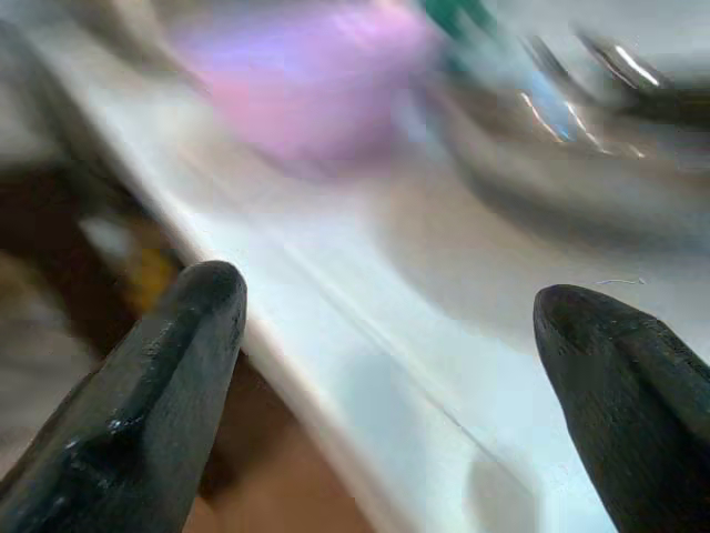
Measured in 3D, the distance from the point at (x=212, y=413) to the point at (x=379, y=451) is 7 centimetres.
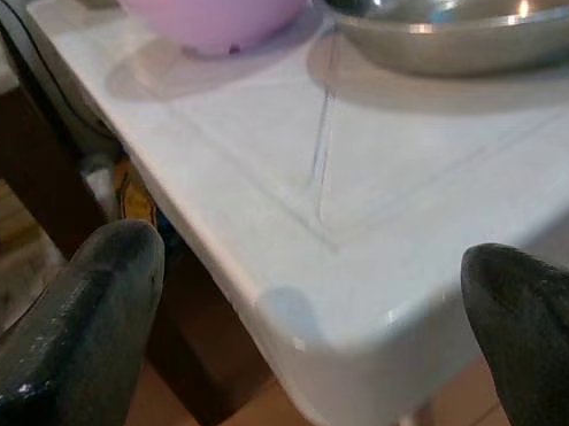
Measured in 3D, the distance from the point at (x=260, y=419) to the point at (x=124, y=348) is 89 centimetres.
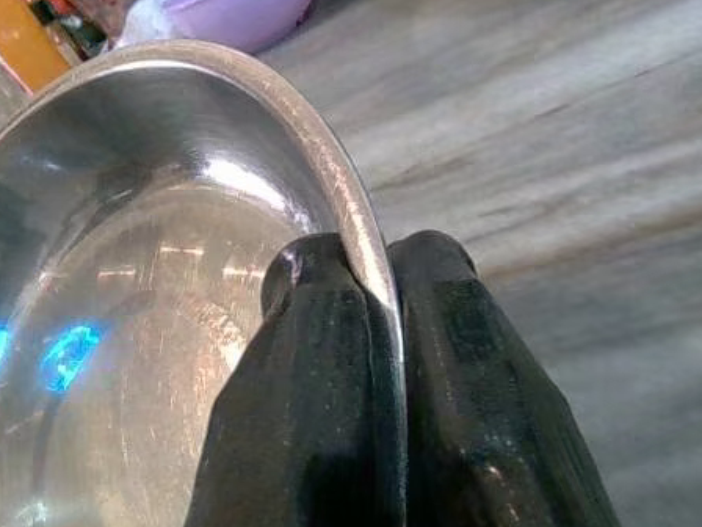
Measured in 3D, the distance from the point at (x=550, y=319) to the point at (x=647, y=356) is 3 centimetres.
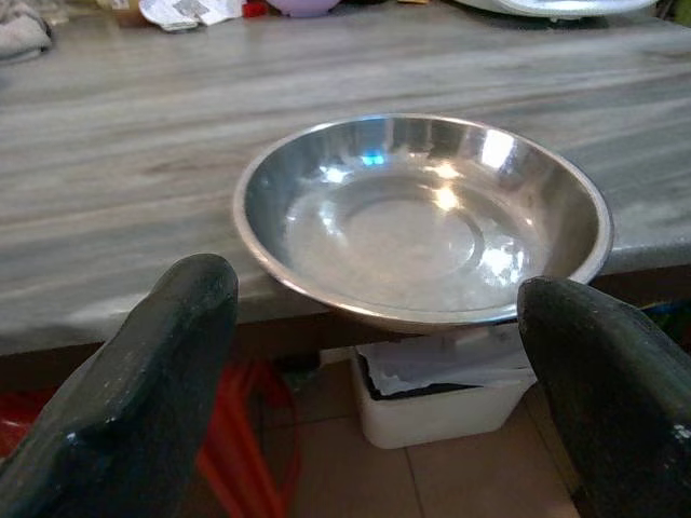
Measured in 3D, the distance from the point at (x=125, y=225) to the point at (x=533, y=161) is 21 centimetres.
